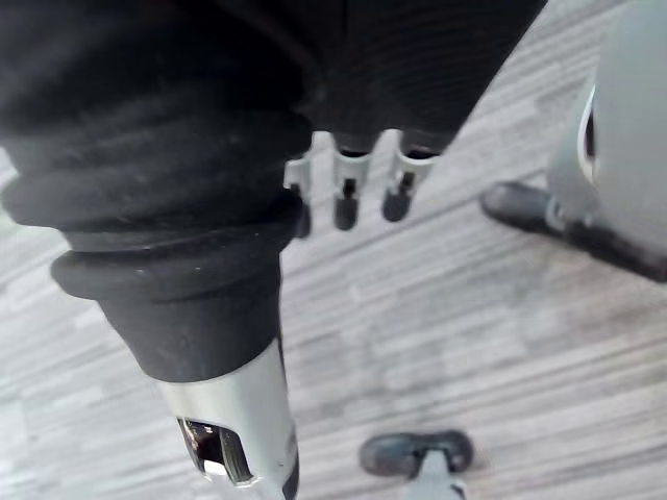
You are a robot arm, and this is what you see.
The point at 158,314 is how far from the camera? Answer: Roughly 0.060 m from the viewpoint.
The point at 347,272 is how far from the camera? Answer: Roughly 0.559 m from the viewpoint.
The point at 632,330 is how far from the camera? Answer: Roughly 0.437 m from the viewpoint.
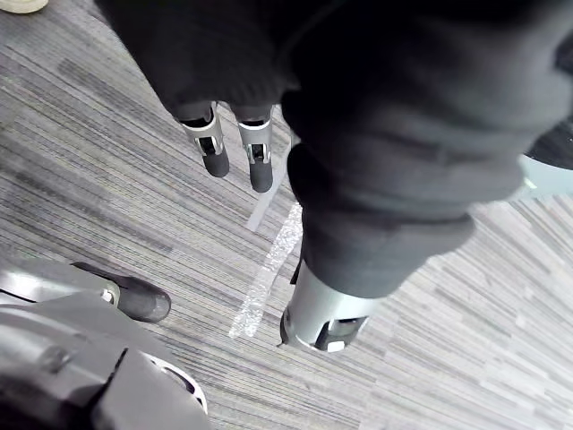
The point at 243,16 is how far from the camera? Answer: Roughly 0.068 m from the viewpoint.
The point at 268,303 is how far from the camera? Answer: Roughly 0.611 m from the viewpoint.
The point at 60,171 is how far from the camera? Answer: Roughly 0.472 m from the viewpoint.
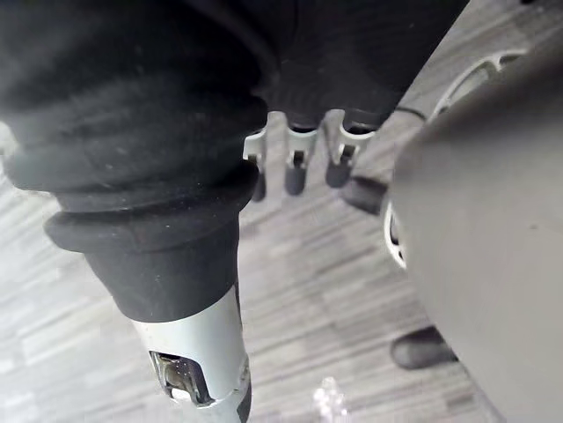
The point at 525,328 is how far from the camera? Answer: Roughly 0.106 m from the viewpoint.
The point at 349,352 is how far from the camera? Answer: Roughly 0.540 m from the viewpoint.
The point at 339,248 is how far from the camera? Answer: Roughly 0.560 m from the viewpoint.
